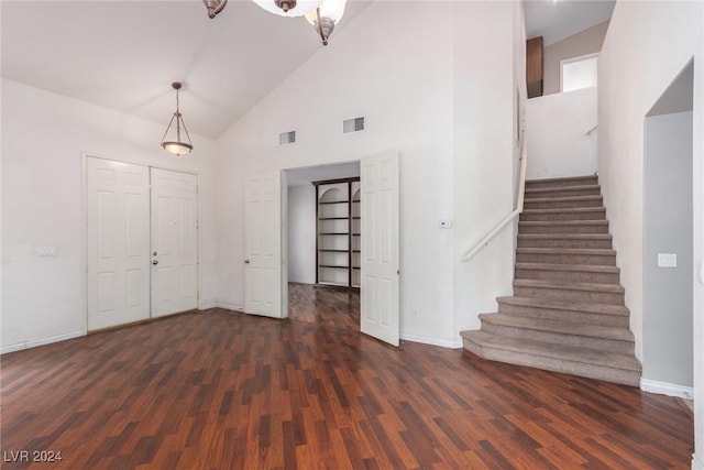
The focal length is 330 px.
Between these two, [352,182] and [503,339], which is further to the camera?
[352,182]

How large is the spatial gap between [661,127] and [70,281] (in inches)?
262

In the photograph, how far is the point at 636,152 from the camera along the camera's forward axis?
10.2ft

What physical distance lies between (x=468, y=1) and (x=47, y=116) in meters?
5.40

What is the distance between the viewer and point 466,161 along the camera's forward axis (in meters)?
4.09

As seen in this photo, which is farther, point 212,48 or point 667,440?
point 212,48

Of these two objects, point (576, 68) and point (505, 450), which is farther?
point (576, 68)

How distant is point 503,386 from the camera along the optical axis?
9.84ft

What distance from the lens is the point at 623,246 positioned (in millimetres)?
3623

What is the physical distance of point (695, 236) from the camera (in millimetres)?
1957

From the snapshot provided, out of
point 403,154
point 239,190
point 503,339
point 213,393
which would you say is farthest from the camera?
point 239,190

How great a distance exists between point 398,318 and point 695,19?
347 cm

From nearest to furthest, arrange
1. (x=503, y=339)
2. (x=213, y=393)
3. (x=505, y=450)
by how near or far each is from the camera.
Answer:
1. (x=505, y=450)
2. (x=213, y=393)
3. (x=503, y=339)

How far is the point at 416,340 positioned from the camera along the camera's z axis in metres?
4.26

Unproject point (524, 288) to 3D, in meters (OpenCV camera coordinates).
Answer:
(2.09, 0.66, 4.07)

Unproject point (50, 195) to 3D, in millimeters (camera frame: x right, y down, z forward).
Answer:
(-3808, -499, 4223)

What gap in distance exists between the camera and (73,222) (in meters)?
4.45

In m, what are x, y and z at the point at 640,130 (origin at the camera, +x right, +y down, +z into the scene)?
(2.56, -0.93, 2.97)

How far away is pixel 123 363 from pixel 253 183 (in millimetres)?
3181

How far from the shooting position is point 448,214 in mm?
4105

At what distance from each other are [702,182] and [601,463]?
172 cm

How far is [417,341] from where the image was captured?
424 cm

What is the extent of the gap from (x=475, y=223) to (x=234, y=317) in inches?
159
